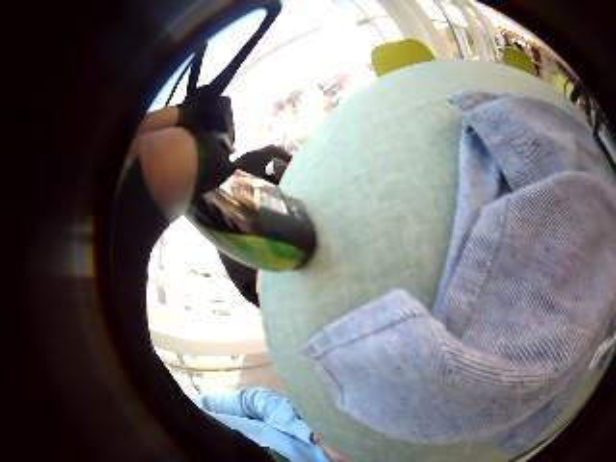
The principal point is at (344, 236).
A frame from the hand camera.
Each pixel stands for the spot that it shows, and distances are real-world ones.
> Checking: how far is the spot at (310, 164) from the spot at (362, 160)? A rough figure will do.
13 centimeters
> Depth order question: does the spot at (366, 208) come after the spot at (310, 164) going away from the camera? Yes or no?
no
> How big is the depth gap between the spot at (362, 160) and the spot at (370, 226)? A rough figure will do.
3 centimeters
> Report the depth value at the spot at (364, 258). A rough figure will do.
12 centimeters
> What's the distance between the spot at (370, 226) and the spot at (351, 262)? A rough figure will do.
4 centimeters
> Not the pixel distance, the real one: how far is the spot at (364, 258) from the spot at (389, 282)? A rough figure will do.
3 centimeters
